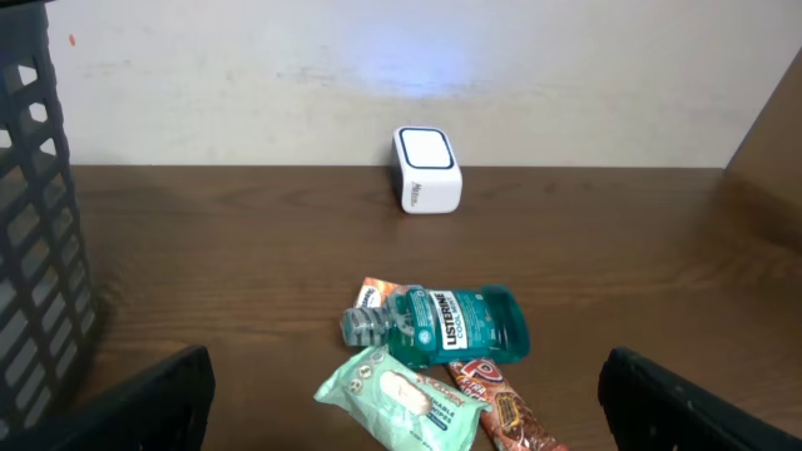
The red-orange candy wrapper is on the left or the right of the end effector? Right.
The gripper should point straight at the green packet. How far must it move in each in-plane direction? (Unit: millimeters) 8 mm to the right; 191 mm down.
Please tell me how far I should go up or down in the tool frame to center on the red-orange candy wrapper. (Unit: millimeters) 221 mm down.
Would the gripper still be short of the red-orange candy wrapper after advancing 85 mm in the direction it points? Yep.
